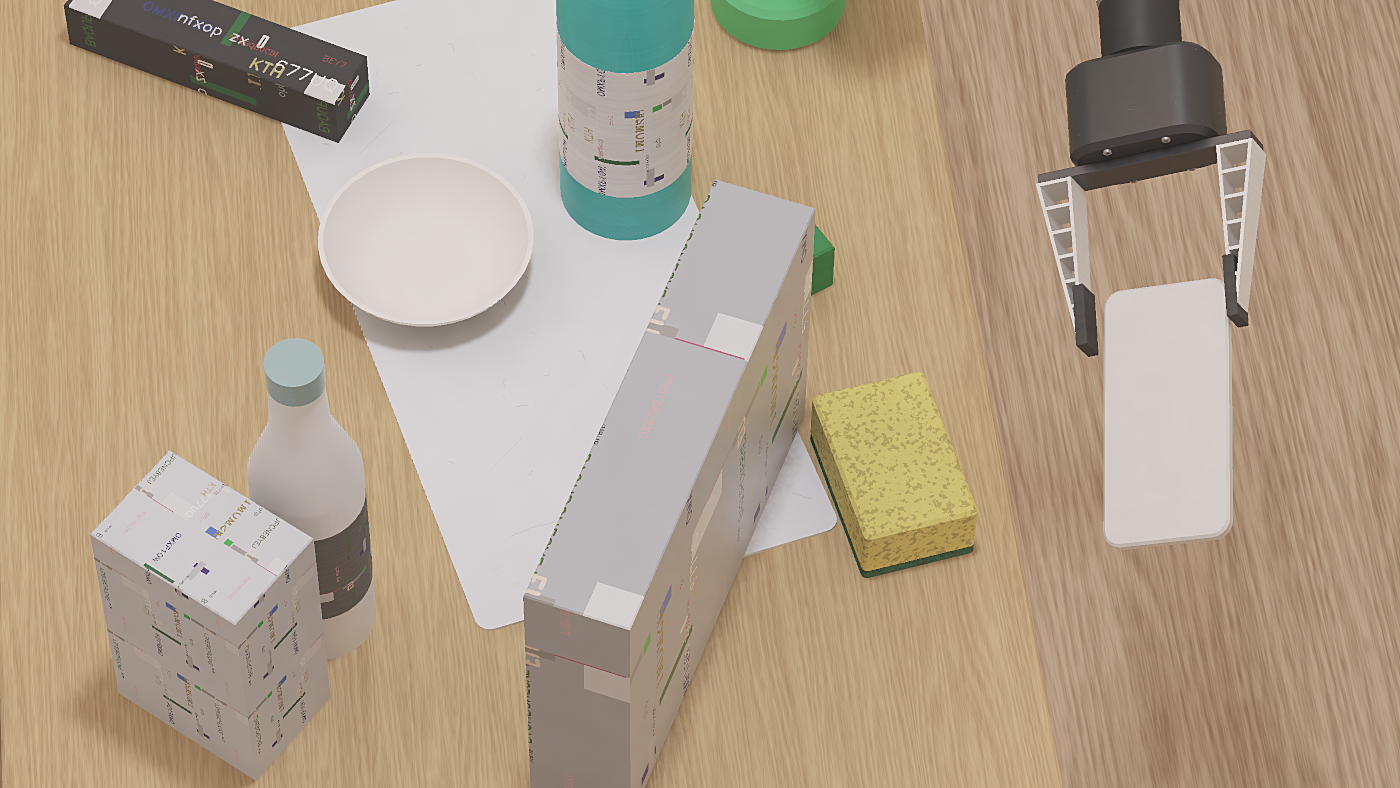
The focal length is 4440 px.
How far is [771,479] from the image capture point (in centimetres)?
243.2

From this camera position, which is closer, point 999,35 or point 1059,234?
point 1059,234

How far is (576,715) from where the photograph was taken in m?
2.253

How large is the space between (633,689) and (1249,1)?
5.080ft

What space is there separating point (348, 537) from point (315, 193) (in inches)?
12.85

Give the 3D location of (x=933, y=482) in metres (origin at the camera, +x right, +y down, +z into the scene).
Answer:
(0.126, 0.048, 2.402)

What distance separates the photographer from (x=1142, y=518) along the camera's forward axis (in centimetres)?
237.1

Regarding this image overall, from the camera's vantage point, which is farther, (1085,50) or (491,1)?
(1085,50)

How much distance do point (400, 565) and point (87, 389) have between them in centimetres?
21.4

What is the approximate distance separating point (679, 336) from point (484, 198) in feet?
0.990

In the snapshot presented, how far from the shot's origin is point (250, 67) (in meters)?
2.568

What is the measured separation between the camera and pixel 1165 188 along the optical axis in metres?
3.504

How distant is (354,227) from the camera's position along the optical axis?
2.531m

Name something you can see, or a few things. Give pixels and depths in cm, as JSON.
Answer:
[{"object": "bottle", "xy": [317, 488], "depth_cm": 225.9}]

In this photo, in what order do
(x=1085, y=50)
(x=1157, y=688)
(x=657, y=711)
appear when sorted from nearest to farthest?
(x=657, y=711) < (x=1157, y=688) < (x=1085, y=50)

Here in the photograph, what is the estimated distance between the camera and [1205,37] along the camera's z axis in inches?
141.55

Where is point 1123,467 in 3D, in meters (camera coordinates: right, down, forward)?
(0.228, 0.040, 2.386)

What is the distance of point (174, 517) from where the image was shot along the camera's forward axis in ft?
7.372
